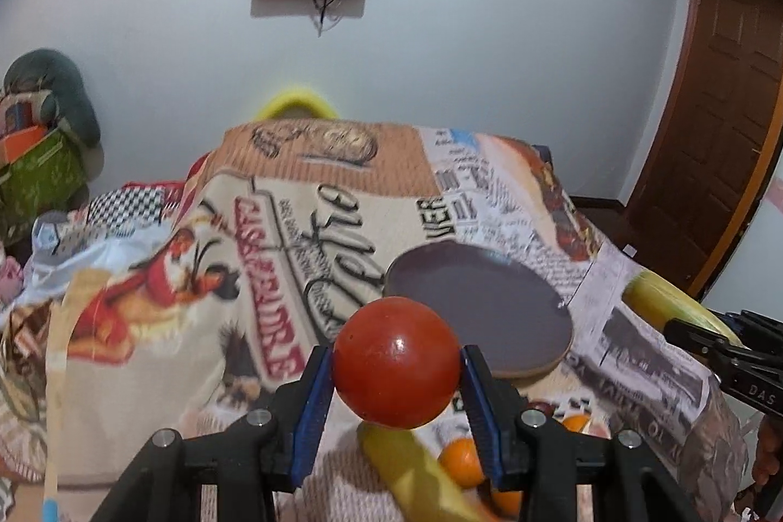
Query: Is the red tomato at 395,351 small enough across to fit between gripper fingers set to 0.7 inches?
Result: no
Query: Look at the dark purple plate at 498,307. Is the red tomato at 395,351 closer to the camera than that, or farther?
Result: closer
